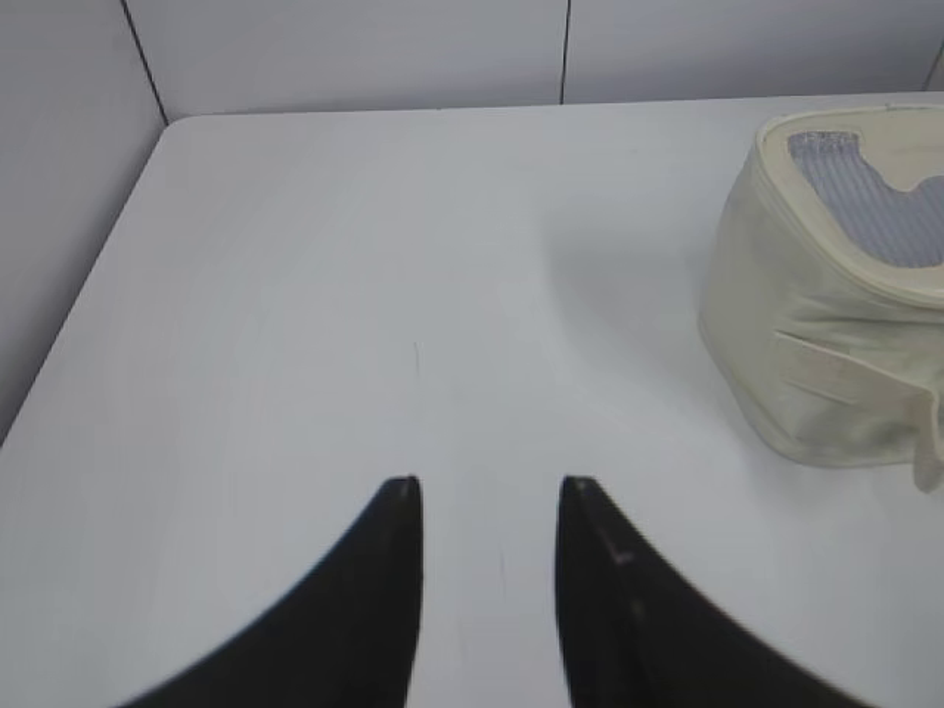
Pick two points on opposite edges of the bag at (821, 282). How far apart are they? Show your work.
True size ≈ 19.4 cm
Edge pixels: (821, 111), (821, 465)
Size in pixels = 465 - 111 = 354 px
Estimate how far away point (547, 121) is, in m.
0.674
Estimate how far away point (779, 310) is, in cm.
37.1
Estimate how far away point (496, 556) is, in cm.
38.0
